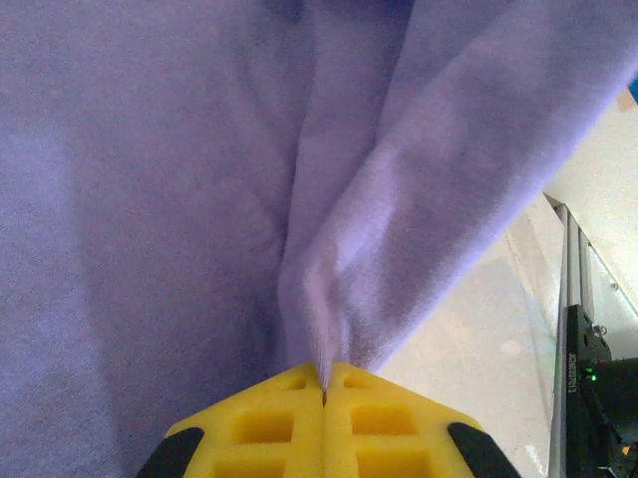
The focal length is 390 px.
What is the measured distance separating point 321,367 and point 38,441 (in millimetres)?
76

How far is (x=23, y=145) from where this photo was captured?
0.123 metres

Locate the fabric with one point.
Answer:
[339,269]

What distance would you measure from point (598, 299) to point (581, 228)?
0.418ft

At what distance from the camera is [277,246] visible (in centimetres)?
17.6

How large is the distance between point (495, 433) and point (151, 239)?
0.223 meters

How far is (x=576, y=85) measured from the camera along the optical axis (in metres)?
0.138

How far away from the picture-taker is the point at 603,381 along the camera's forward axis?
12.26 inches

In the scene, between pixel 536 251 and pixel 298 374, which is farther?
pixel 536 251

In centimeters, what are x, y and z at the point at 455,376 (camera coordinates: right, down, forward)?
(7.9, 8.1, 22.8)

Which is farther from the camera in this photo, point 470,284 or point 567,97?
point 470,284

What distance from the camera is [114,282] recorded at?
0.410ft

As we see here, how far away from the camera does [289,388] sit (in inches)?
3.15

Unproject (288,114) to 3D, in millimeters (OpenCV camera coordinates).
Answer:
(-17, -70, 219)

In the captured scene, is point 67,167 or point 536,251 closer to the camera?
point 67,167

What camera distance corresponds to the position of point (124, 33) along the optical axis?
0.546 feet

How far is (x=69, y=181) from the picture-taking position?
0.420 ft

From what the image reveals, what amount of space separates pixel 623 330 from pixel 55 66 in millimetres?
660
